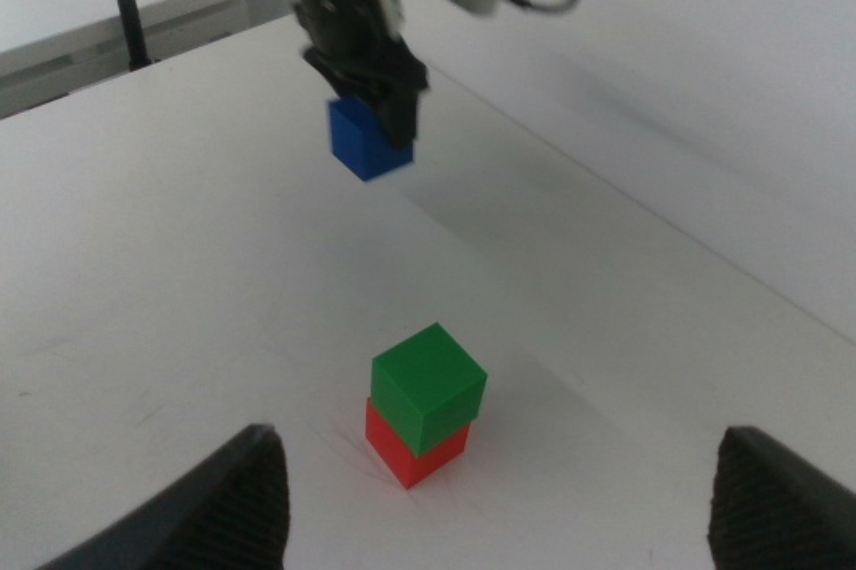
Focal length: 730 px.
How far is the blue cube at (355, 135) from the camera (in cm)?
55.8
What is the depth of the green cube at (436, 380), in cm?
46.1
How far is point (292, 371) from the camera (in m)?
0.533
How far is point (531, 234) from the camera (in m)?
0.665
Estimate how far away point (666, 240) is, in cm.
68.5
